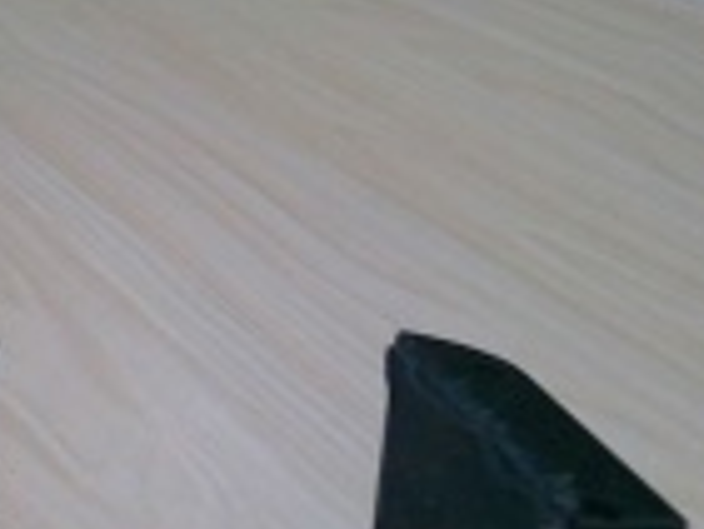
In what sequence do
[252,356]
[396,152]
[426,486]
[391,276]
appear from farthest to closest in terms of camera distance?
[396,152] → [391,276] → [252,356] → [426,486]

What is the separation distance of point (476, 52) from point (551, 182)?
0.090 meters

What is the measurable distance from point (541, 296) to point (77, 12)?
28.7cm

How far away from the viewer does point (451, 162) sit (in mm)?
474

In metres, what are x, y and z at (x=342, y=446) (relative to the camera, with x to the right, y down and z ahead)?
(-0.004, 0.061, 0.372)

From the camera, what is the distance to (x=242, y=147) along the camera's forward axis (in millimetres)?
480

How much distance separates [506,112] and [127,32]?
18.8 centimetres

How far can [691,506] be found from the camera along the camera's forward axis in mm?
362

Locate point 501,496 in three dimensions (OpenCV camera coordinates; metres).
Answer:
(0.010, 0.017, 0.082)

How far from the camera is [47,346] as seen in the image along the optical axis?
400 mm

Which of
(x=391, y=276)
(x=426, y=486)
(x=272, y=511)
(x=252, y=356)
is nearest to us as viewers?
(x=426, y=486)

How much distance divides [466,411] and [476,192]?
1.233 feet

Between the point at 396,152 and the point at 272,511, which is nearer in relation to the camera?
the point at 272,511

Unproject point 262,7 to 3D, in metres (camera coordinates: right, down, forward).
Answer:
(-0.046, -0.128, 0.556)

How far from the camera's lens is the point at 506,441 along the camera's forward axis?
8.4 cm

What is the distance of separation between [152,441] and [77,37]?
257 mm

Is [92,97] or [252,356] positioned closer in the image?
[252,356]

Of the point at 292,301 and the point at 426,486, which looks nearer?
the point at 426,486

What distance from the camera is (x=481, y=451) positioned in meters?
0.085

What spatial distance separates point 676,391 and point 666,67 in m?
0.178

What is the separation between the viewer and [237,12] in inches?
21.76

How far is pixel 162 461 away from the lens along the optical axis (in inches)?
14.37

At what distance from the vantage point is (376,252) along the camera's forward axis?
43.6 centimetres
